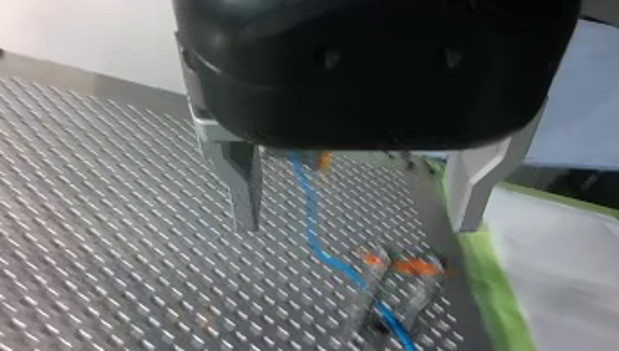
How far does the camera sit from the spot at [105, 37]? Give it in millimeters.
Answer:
1081
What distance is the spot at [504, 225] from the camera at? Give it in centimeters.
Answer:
64.1
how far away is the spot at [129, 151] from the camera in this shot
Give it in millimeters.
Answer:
545
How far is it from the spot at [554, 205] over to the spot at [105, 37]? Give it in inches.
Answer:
33.8
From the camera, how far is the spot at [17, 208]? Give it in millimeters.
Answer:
431
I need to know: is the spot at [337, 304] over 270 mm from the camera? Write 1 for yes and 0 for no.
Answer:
1
